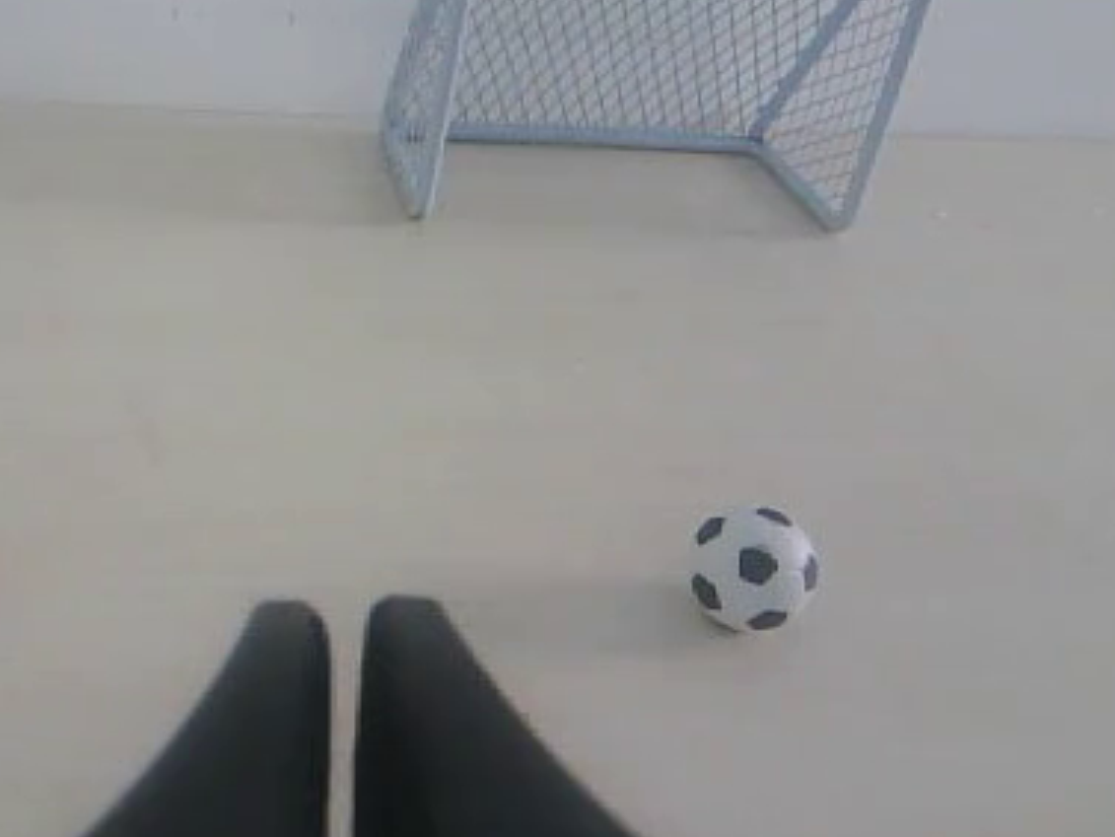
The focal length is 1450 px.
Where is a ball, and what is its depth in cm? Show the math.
Location: (752, 557)
Edges: (693, 569), (817, 569)
Size in pixels = 817 − 693 = 124 px
True size ≈ 3.3 cm
Depth = focal length × true size / size in pixels = 1450 × 3.3 / 124 = 38.6 cm
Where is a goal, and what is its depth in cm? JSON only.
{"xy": [601, 36], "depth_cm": 67.4}
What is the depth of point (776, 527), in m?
0.400
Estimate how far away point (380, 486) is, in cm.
45.6
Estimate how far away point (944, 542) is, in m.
0.464
